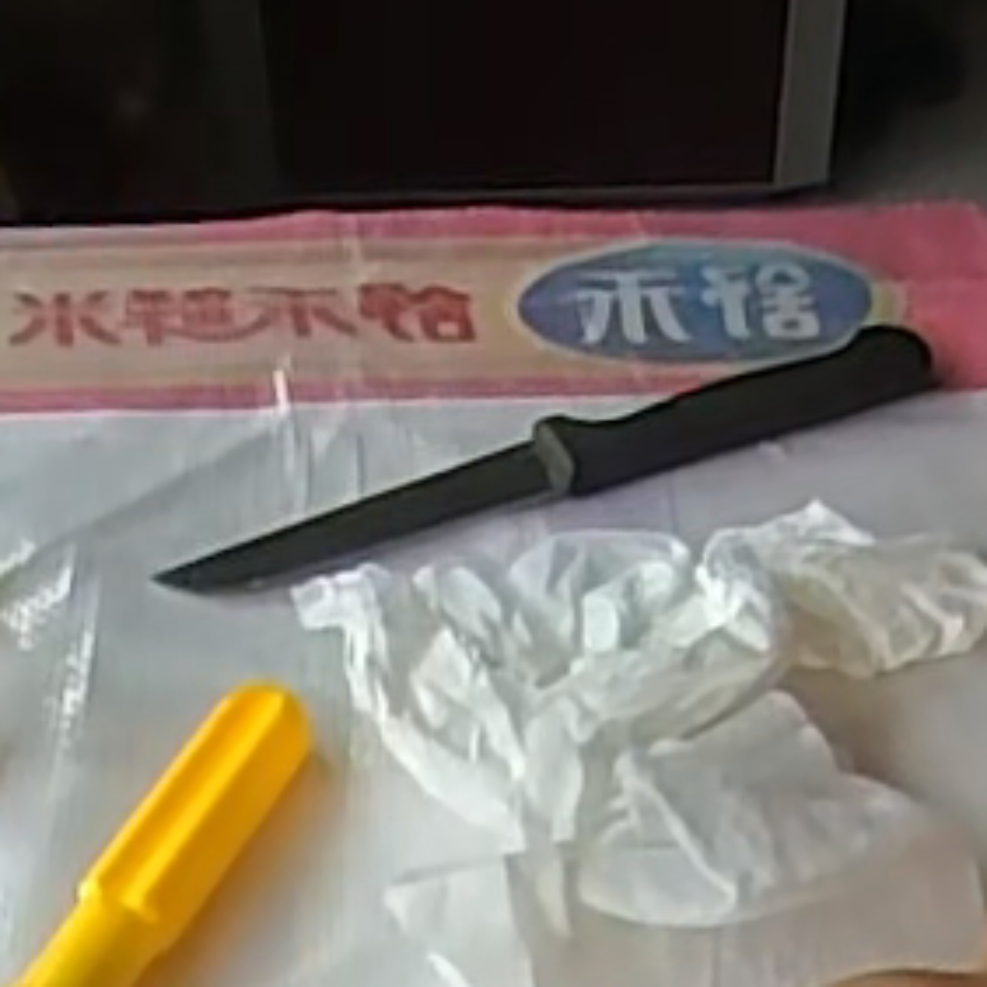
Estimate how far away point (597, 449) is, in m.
0.43
